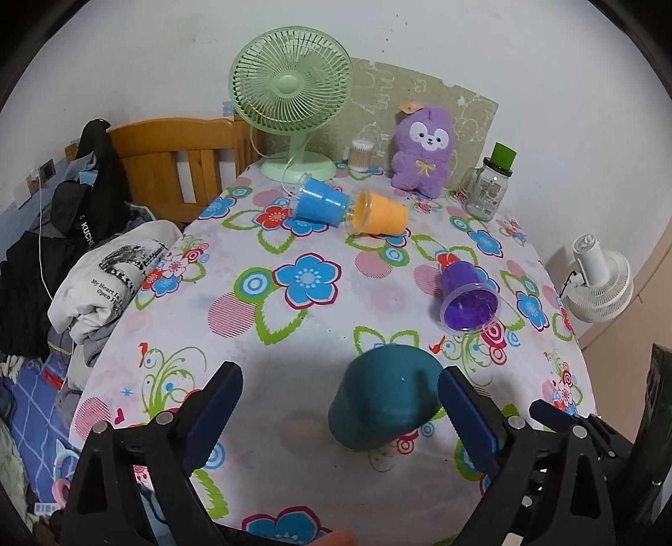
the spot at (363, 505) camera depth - 16.3cm
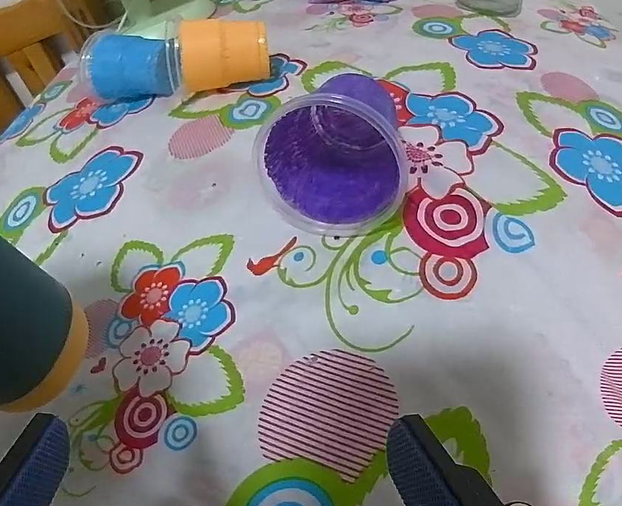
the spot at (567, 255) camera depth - 21.3cm
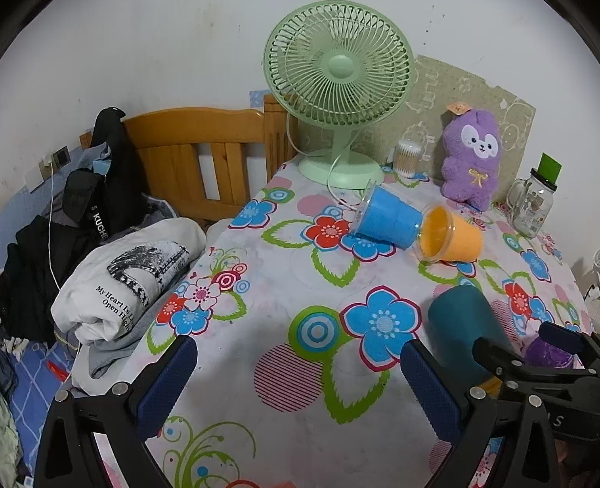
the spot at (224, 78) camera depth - 49.2cm
